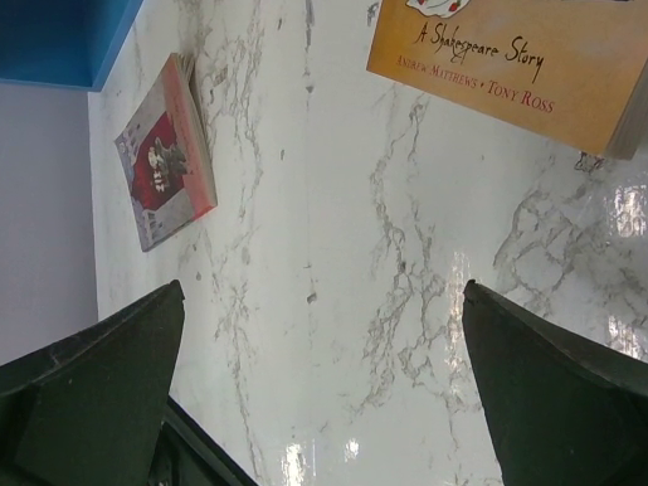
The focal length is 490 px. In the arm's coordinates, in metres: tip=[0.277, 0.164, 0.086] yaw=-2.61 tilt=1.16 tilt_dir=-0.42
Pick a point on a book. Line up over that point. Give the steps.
Book: at (550, 28)
Spot straight below the gripper: (475, 277)
Gap right in the picture ≈ 0.043 m
Gap up in the picture ≈ 0.079 m
Picture right, in the arm's axes = (cos(yaw), sin(yaw)) = (cos(-2.61), sin(-2.61)) = (-0.862, -0.507)
Picture up, in the arm's axes = (-sin(yaw), cos(yaw)) = (0.507, -0.862)
Move = gap right * picture right + gap up * picture up = 0.043 * (-0.862, -0.507) + 0.079 * (0.507, -0.862) = (0.003, -0.090) m
Goal = tip + move = (0.277, 0.164) + (0.003, -0.090) = (0.280, 0.074) m
Length of the move = sqrt(0.003^2 + (-0.090)^2) = 0.090 m
Already lined up (within 0.02 m)? 0.090 >= 0.02, so no
